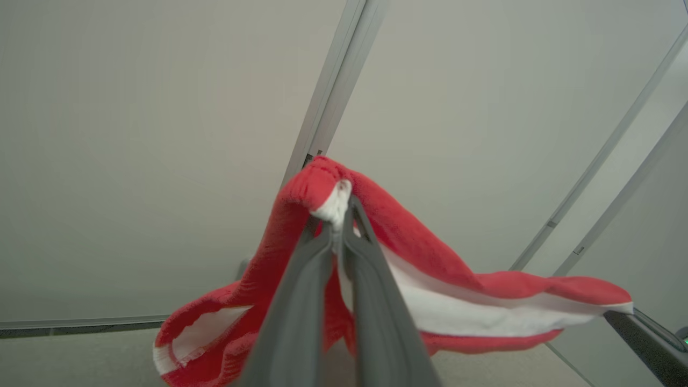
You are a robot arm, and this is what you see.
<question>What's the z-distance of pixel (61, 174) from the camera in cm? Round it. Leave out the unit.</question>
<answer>34</answer>
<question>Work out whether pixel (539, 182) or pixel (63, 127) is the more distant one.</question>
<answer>pixel (539, 182)</answer>
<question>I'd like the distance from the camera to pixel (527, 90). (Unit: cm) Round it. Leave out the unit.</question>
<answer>63</answer>
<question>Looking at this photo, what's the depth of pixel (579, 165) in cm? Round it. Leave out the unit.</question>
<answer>93</answer>
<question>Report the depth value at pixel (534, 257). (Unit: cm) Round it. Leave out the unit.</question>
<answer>114</answer>
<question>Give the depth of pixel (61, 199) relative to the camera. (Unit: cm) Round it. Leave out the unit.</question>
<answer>36</answer>
